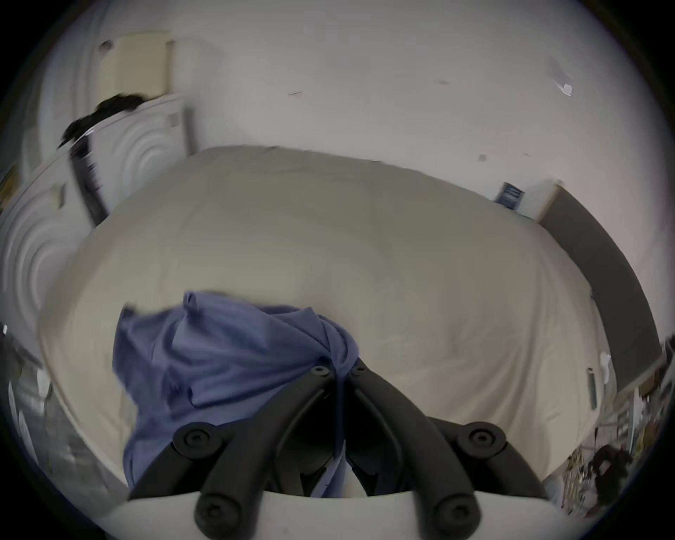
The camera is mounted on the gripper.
[request] Estimate the distance between the camera and the spot at pixel (347, 133). Measure in inches.
[reply] 32.1 inches
[request] Please give distance of the spot at pixel (465, 139) from the spot at pixel (421, 180). Measure in inches.
[reply] 18.9 inches
[request] I'd like to know the distance between the spot at pixel (415, 147) and the spot at pixel (212, 178). Measure in inches.
[reply] 35.5 inches
[request] Tell me which of the spot at pixel (472, 310) and the spot at pixel (212, 178) is more distant from the lens.
[reply] The spot at pixel (212, 178)
[request] Find the depth of the spot at pixel (415, 147). Measure in inches.
[reply] 32.6 inches
[request] Pick the farther one: the spot at pixel (421, 180) or the spot at pixel (289, 277).
[reply] The spot at pixel (421, 180)
[request] Distance between the spot at pixel (472, 310) and the spot at pixel (289, 277) please
Measure in inches.
[reply] 11.9 inches
